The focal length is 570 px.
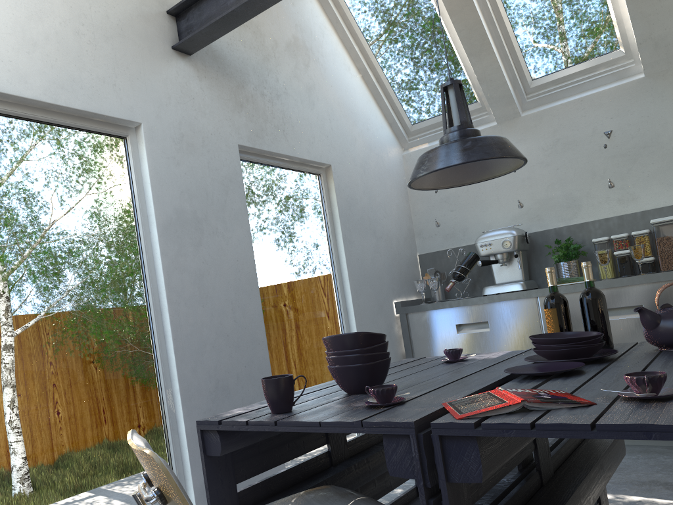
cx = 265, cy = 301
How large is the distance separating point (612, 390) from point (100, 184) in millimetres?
2210

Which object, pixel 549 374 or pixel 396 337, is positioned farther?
pixel 396 337

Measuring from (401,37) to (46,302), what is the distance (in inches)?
136

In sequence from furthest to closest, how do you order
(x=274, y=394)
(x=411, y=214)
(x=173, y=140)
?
1. (x=411, y=214)
2. (x=173, y=140)
3. (x=274, y=394)

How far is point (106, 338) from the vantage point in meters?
2.61

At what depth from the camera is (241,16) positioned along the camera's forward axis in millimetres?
2829

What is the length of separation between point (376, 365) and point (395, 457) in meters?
0.52

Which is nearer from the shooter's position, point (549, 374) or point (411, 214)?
point (549, 374)

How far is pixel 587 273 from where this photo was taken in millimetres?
2217

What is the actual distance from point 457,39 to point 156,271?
294cm

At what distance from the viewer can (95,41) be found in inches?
106

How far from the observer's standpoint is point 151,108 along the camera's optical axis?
2.89 m

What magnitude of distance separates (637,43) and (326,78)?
202 centimetres

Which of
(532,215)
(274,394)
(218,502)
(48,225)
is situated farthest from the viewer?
(532,215)

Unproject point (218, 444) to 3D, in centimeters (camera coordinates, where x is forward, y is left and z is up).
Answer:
(181, 15, -45)

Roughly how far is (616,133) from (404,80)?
159 centimetres

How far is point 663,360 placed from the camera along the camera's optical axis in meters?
1.79

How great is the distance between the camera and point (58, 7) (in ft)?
8.38

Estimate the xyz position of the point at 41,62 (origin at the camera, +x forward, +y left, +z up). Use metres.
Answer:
(2.45, 0.94, 1.02)

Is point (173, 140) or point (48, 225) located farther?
point (173, 140)

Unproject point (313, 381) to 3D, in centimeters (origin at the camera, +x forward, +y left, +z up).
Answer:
(372, -31, -51)

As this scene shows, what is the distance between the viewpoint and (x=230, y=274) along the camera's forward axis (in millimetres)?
3157

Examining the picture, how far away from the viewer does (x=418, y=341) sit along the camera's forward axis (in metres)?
4.44
